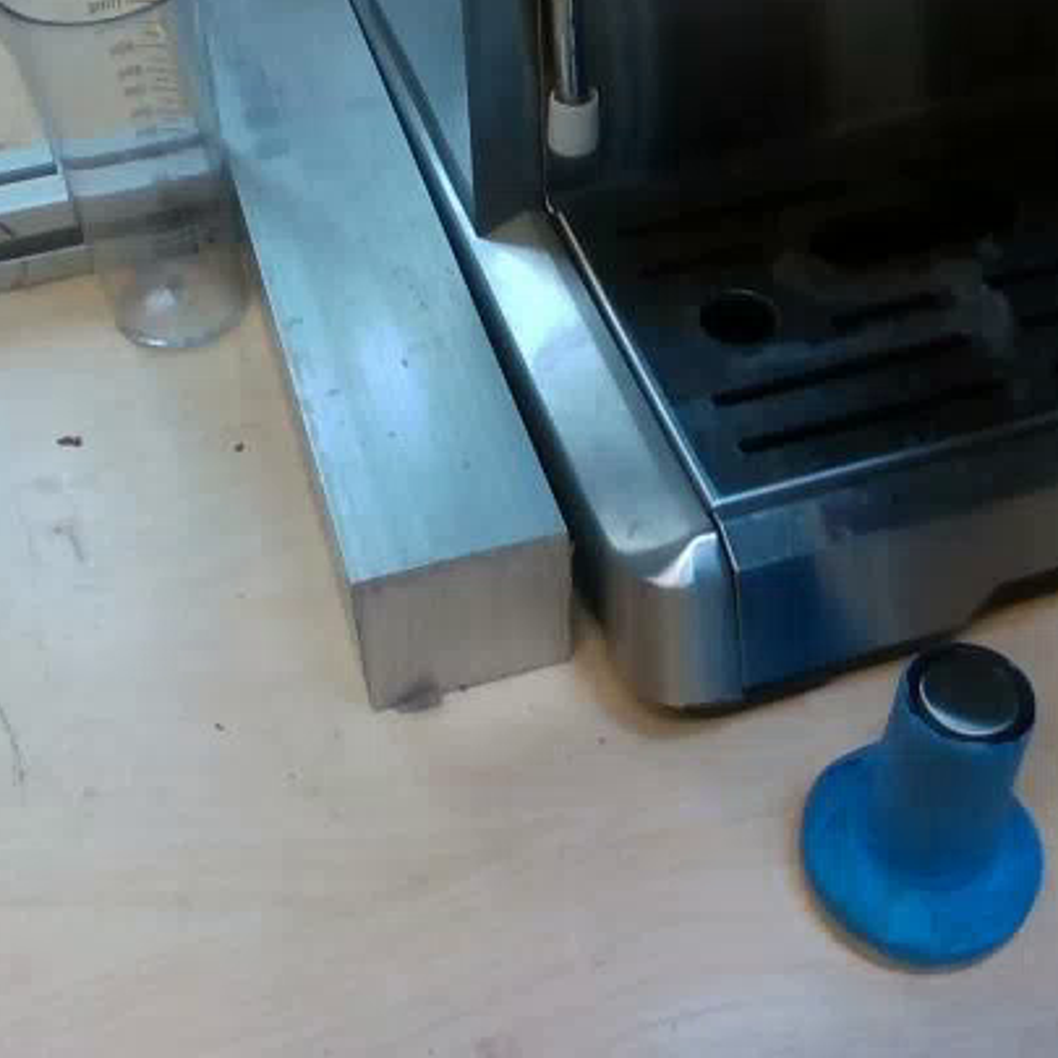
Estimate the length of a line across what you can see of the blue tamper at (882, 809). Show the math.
Actual span ≈ 4.8 cm
Endpoints: (806, 813), (1020, 802)
Span in the image = √((1020 − 806)² + (813 − 802)²) = 214 px
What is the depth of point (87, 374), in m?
0.465
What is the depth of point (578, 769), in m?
0.371
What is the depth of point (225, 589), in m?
0.411
